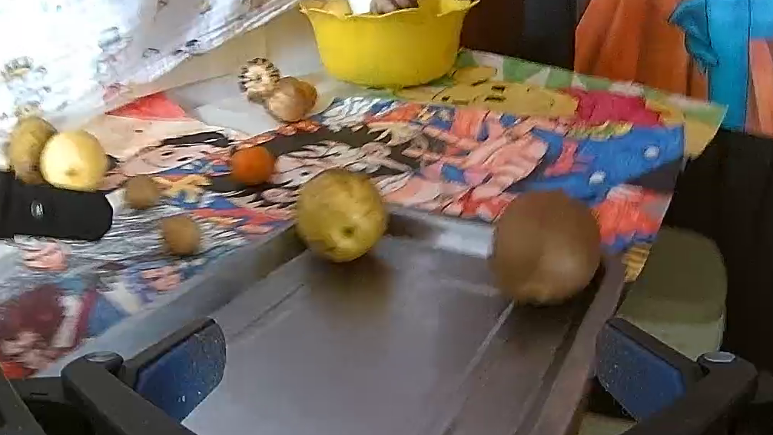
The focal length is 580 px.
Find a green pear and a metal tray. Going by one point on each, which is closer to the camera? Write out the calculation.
Green pear: at (340, 226), depth ≈ 30.4 cm
Metal tray: at (403, 361), depth ≈ 24.5 cm
Compare the depths: 24.5 < 30.4
Closer to the camera: metal tray
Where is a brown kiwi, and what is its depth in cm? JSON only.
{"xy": [546, 247], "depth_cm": 26.2}
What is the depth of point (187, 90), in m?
0.614
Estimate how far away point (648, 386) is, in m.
0.096
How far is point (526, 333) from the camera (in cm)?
25.7
